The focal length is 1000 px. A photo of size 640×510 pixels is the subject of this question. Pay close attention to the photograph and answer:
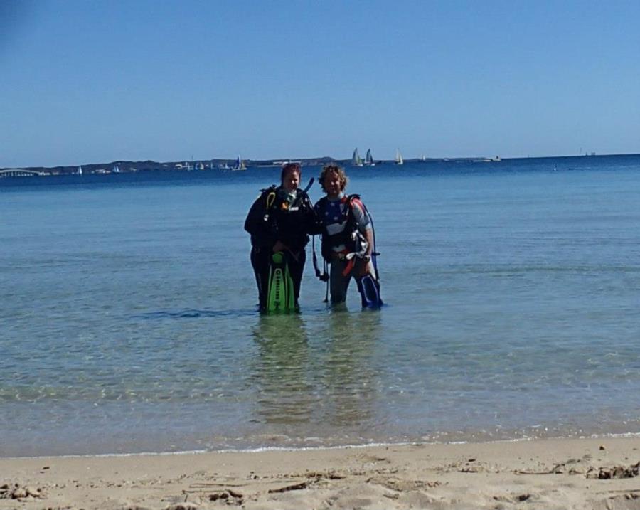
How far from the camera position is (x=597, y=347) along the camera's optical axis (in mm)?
7613

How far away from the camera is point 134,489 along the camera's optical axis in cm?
448

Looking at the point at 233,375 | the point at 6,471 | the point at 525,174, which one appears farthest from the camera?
the point at 525,174

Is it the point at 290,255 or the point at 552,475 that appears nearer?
the point at 552,475

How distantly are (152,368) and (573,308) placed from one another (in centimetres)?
421

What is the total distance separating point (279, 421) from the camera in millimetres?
5852

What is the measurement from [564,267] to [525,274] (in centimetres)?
73

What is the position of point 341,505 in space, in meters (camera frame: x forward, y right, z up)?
(4.07, 0.09, -1.02)

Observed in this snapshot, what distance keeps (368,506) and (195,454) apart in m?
1.39

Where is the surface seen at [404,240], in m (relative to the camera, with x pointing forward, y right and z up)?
(17.59, 1.50, 0.26)

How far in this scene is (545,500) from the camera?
4070 millimetres

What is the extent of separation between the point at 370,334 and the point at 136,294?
3963 millimetres

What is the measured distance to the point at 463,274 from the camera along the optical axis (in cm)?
1238

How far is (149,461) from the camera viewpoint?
198 inches

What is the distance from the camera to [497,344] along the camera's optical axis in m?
7.86

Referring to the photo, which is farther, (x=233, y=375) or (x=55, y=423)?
(x=233, y=375)

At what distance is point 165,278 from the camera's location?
13.0 m

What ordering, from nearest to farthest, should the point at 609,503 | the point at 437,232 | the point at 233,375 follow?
the point at 609,503 → the point at 233,375 → the point at 437,232

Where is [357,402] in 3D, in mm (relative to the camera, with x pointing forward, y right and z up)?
(6234, 233, -918)

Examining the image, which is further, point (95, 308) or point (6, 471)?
point (95, 308)

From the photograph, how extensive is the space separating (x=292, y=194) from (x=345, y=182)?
510mm

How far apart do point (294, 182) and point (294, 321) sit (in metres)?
1.30

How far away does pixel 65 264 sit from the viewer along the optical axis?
586 inches
